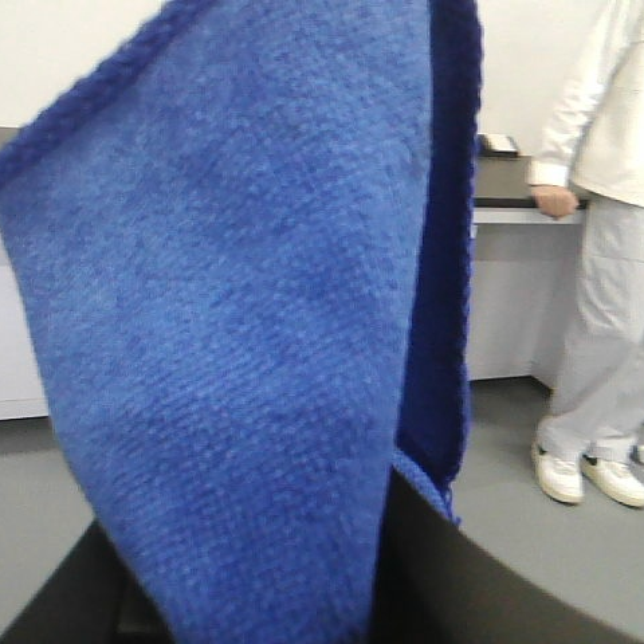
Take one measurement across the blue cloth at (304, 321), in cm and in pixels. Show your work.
Actual size ~ 7.2 cm
Opposite edges: (28, 321), (466, 321)
Size in the image = 466 - 28 = 438 px
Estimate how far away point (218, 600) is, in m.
0.07
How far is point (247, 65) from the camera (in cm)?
8.0
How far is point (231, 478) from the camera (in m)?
0.07
